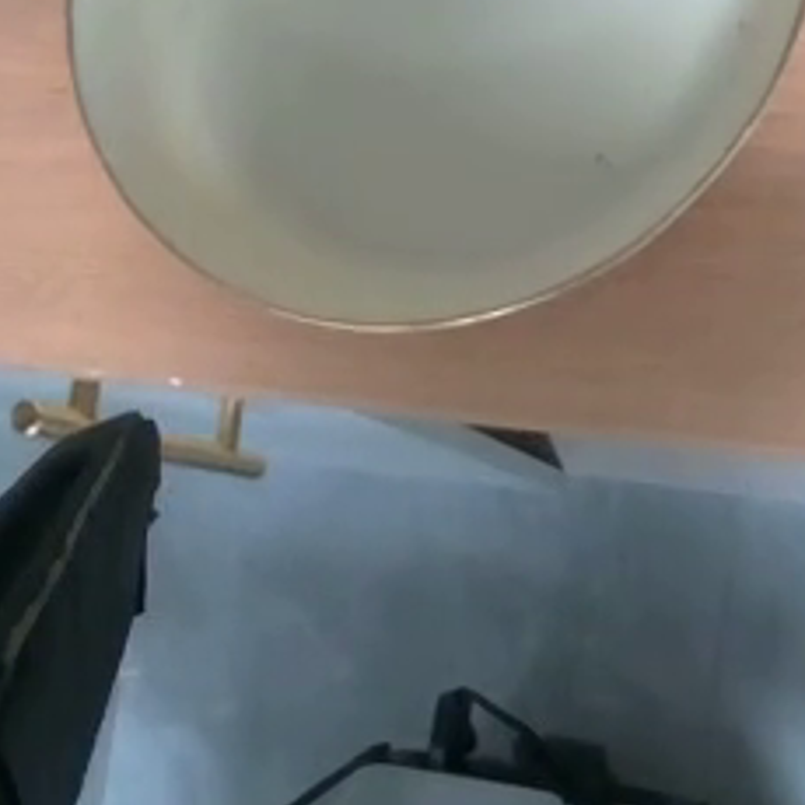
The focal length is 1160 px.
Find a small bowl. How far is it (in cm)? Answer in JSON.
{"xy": [446, 57], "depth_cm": 23.4}
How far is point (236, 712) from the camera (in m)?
1.046
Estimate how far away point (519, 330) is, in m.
0.220
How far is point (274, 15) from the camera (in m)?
0.245
